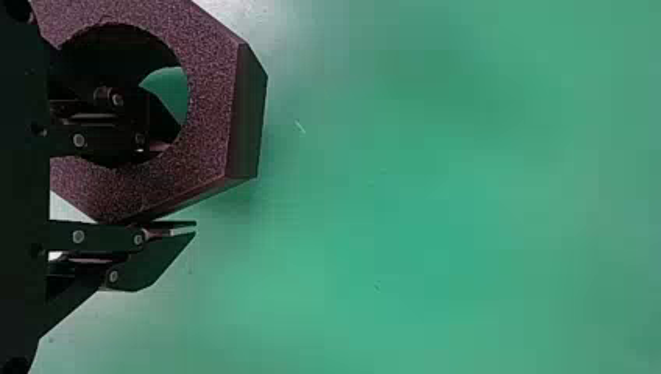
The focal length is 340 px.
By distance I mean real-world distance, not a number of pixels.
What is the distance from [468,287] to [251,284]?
0.166 meters

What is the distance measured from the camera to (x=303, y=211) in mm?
218

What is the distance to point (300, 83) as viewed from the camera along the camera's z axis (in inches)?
8.33

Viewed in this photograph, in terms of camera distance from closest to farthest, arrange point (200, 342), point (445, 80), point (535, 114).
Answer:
point (200, 342)
point (445, 80)
point (535, 114)

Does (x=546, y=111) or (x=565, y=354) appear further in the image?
(x=565, y=354)

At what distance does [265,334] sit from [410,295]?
106mm

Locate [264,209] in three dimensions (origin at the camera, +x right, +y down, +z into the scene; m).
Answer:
(-0.042, 0.012, 0.211)

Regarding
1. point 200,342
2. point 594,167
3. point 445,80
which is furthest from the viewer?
point 594,167

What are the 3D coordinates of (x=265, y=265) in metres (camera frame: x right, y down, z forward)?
(-0.042, 0.048, 0.214)

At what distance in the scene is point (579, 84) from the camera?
279 millimetres

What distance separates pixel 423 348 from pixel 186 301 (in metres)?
0.174

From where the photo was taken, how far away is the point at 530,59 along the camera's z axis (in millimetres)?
262

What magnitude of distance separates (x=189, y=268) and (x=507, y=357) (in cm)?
26.4

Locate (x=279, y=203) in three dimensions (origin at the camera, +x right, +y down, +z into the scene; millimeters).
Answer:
(-33, 8, 214)

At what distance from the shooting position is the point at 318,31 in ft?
0.696

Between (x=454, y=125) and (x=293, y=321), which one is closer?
(x=293, y=321)

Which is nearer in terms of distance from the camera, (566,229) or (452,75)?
(452,75)

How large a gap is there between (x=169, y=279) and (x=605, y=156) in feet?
1.187

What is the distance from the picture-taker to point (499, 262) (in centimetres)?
26.9

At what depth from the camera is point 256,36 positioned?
0.203 m

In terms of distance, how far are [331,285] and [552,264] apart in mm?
199

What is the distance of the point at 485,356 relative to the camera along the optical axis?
27.3cm

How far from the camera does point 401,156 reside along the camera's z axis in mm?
236
